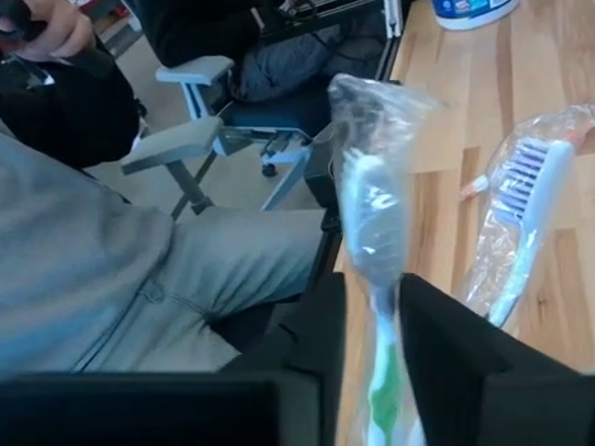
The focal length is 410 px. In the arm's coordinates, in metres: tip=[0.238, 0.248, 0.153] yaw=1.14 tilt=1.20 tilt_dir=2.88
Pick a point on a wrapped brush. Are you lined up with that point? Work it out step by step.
Wrapped brush: pixel (370, 230)
Where the gripper would land, going straight down: (373, 289)
Gap right in the picture: about 0.006 m
Gap up in the picture: about 0.005 m
Picture right, in the arm's axes = (cos(yaw), sin(yaw)) = (cos(1.14), sin(1.14)) = (0.418, 0.909)
Picture up, in the arm's axes = (-sin(yaw), cos(yaw)) = (-0.909, 0.418)
Move = gap right * picture right + gap up * picture up = 0.006 * (0.418, 0.909) + 0.005 * (-0.909, 0.418) = (-0.002, 0.008) m
Goal = tip + move = (0.238, 0.248) + (-0.002, 0.008) = (0.236, 0.256) m
Length of the move = sqrt((-0.002)^2 + 0.008^2) = 0.008 m
Lined up (within 0.02 m)? 0.008 < 0.02, so yes
